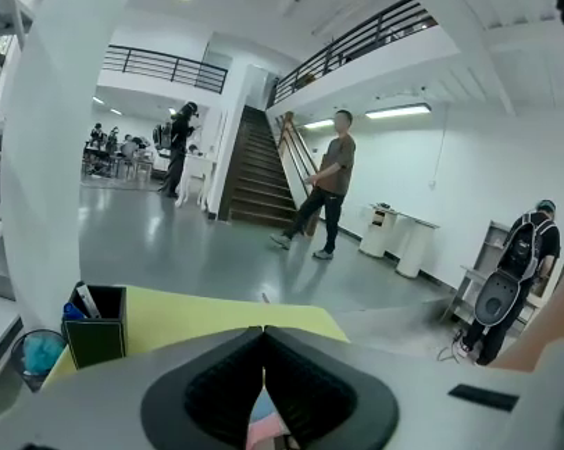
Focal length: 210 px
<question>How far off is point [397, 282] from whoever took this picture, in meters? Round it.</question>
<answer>2.3</answer>
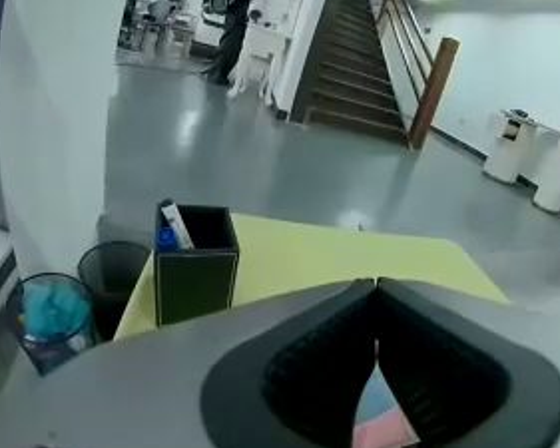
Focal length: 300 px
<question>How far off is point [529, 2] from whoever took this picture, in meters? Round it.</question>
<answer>2.1</answer>
